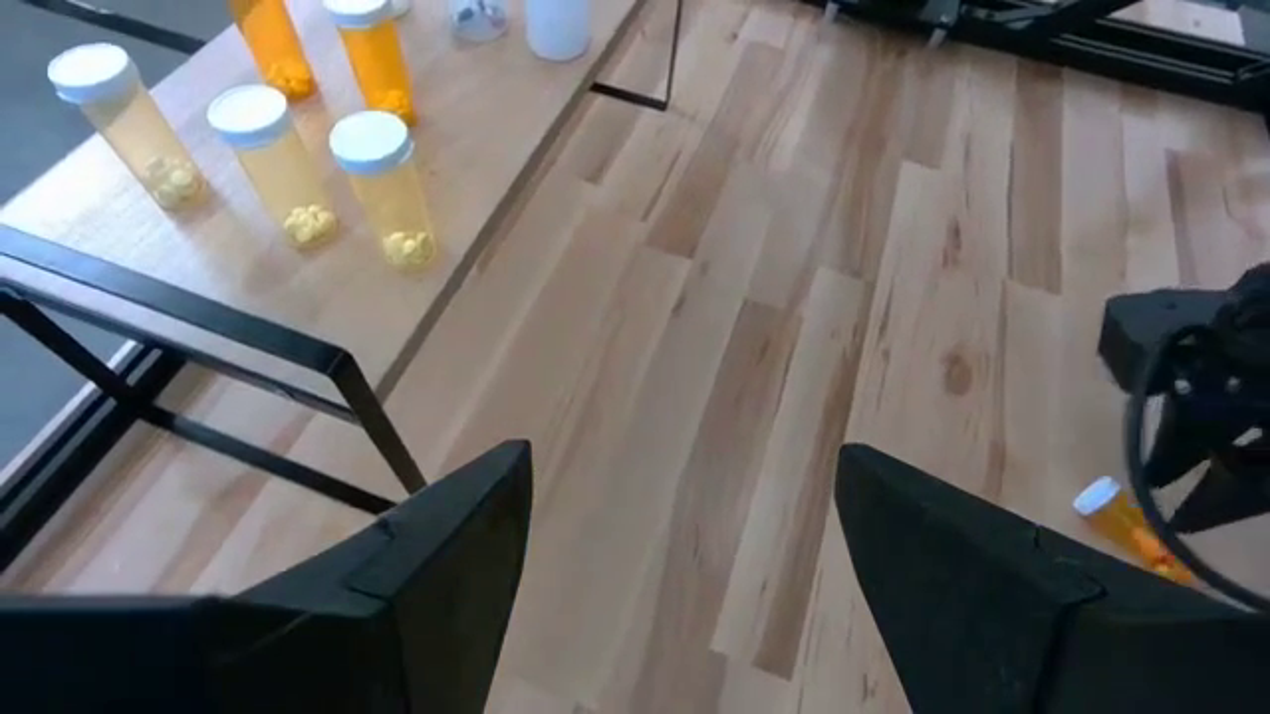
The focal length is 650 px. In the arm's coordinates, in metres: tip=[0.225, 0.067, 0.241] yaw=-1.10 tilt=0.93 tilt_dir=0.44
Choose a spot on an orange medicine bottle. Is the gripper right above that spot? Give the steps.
Orange medicine bottle: at (298, 82)
Where the gripper would land: (637, 676)
Error right in the image ≈ -0.175 m
Error up in the image ≈ 0.244 m
Image right, in the arm's axes = (cos(yaw), sin(yaw)) = (cos(-1.10), sin(-1.10)) = (0.454, -0.891)
Image up, in the arm's axes = (-sin(yaw), cos(yaw)) = (0.891, 0.454)
Move = error right * image right + error up * image up = -0.175 * (0.454, -0.891) + 0.244 * (0.891, 0.454) = (0.138, 0.267) m
Goal = tip + move = (0.225, 0.067) + (0.138, 0.267) = (0.363, 0.334) m
Distance to move = sqrt(0.138^2 + 0.267^2) = 0.301 m
Lined up (within 0.02 m)? 0.301 >= 0.02, so no
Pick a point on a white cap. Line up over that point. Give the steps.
White cap: at (94, 76)
Where the gripper would land: (637, 676)
Error right in the image ≈ -0.205 m
Error up in the image ≈ 0.167 m
Image right, in the arm's axes = (cos(yaw), sin(yaw)) = (cos(-1.10), sin(-1.10)) = (0.454, -0.891)
Image up, in the arm's axes = (-sin(yaw), cos(yaw)) = (0.891, 0.454)
Move = error right * image right + error up * image up = -0.205 * (0.454, -0.891) + 0.167 * (0.891, 0.454) = (0.056, 0.258) m
Goal = tip + move = (0.225, 0.067) + (0.056, 0.258) = (0.281, 0.325) m
Distance to move = sqrt(0.056^2 + 0.258^2) = 0.264 m
Lined up before moving (within 0.02 m)? 0.264 >= 0.02, so no
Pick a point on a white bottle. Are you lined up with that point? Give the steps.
White bottle: at (558, 36)
Where the gripper would land: (637, 676)
Error right in the image ≈ -0.049 m
Error up in the image ≈ 0.287 m
Image right, in the arm's axes = (cos(yaw), sin(yaw)) = (cos(-1.10), sin(-1.10)) = (0.454, -0.891)
Image up, in the arm's axes = (-sin(yaw), cos(yaw)) = (0.891, 0.454)
Move = error right * image right + error up * image up = -0.049 * (0.454, -0.891) + 0.287 * (0.891, 0.454) = (0.233, 0.174) m
Goal = tip + move = (0.225, 0.067) + (0.233, 0.174) = (0.458, 0.241) m
Distance to move = sqrt(0.233^2 + 0.174^2) = 0.291 m
Lined up (within 0.02 m)? 0.291 >= 0.02, so no
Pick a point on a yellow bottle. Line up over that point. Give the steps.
Yellow bottle: at (372, 147)
Where the gripper would land: (637, 676)
Error right in the image ≈ -0.099 m
Error up in the image ≈ 0.136 m
Image right, in the arm's axes = (cos(yaw), sin(yaw)) = (cos(-1.10), sin(-1.10)) = (0.454, -0.891)
Image up, in the arm's axes = (-sin(yaw), cos(yaw)) = (0.891, 0.454)
Move = error right * image right + error up * image up = -0.099 * (0.454, -0.891) + 0.136 * (0.891, 0.454) = (0.076, 0.150) m
Goal = tip + move = (0.225, 0.067) + (0.076, 0.150) = (0.301, 0.217) m
Distance to move = sqrt(0.076^2 + 0.150^2) = 0.168 m
Lined up before moving (within 0.02 m)? 0.168 >= 0.02, so no
